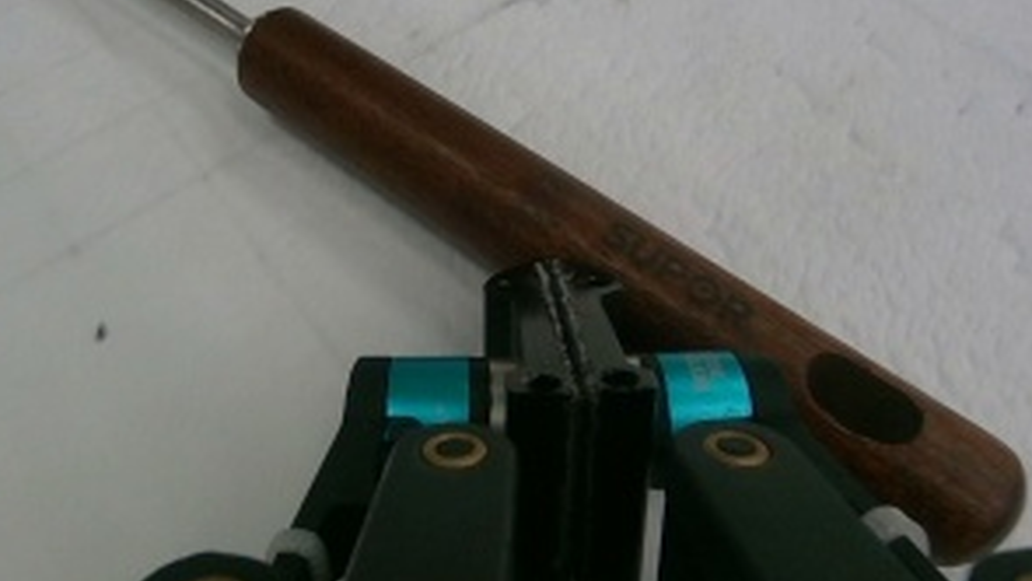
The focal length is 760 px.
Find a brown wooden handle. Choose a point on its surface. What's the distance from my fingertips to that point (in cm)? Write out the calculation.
Where the fingertips would meet: at (528, 344), depth ≈ 11.2 cm
Brown wooden handle: at (463, 173), depth ≈ 10.8 cm
Ahead = object depth - fingertip depth = 10.8 - 11.2 = -0.4 cm
Right of the fingertips ≈ -1.0 cm
Down from the fingertips ≈ -2.5 cm
Straight-line distance = sqrt(ahead^2 + right^2 + down^2) = sqrt((-0.4)^2 + (-1.0)^2 + (-2.5)^2) = 2.7 cm
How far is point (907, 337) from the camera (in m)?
0.11
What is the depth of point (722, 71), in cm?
13.6
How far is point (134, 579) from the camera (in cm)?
9.8
